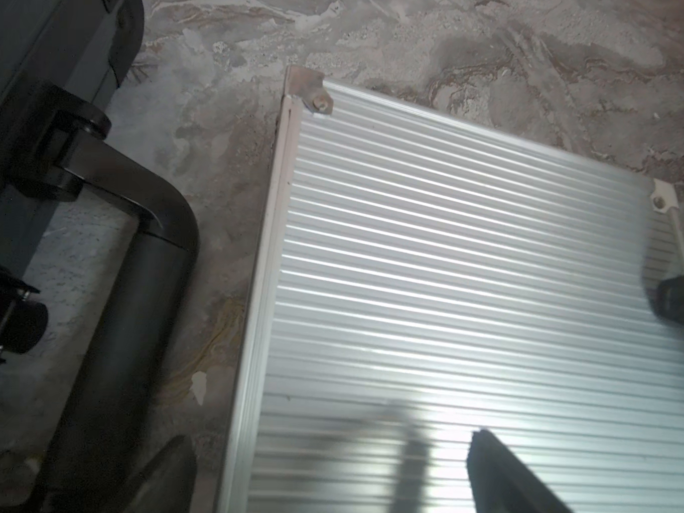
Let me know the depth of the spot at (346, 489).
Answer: Roughly 9.7 cm.
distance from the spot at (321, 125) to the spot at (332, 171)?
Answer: Roughly 1.9 cm.
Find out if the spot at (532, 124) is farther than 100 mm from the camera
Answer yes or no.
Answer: Yes.
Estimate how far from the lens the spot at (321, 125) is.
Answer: Roughly 12.9 cm.
